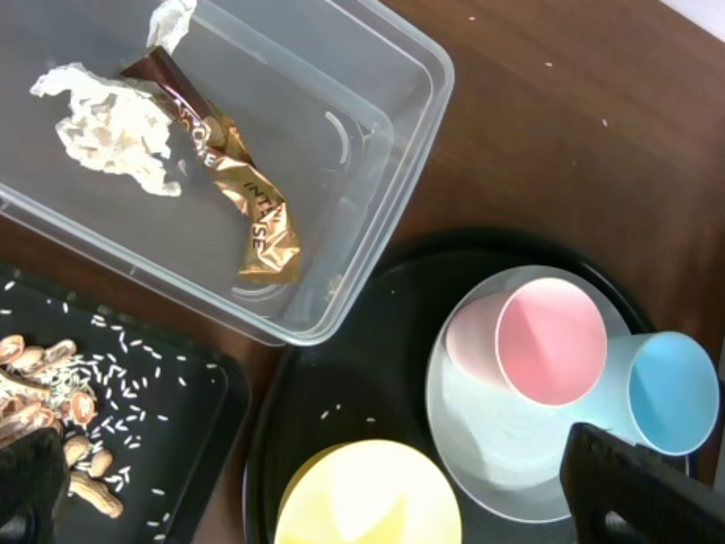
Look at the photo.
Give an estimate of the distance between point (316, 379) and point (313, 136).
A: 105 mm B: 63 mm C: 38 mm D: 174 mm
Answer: D
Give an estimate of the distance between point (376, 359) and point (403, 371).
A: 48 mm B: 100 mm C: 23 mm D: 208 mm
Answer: C
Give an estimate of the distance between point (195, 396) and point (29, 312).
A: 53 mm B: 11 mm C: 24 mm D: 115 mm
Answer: D
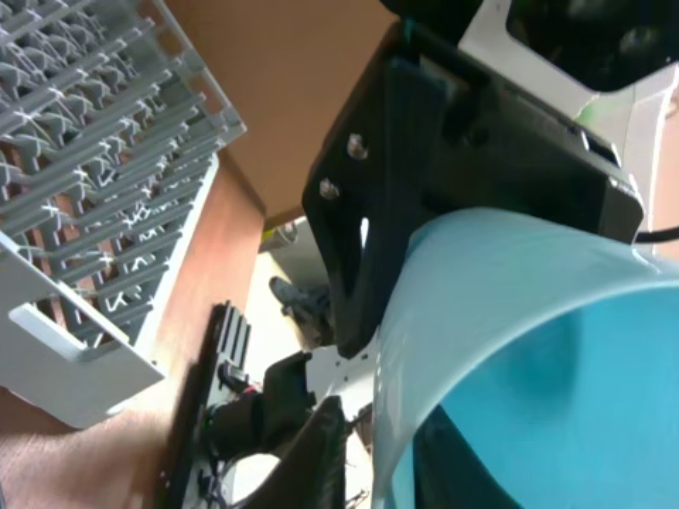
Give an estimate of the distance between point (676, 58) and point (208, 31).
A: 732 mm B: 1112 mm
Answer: A
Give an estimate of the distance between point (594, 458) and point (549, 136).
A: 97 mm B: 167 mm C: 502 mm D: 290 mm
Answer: A
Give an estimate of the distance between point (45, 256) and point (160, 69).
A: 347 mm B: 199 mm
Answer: A
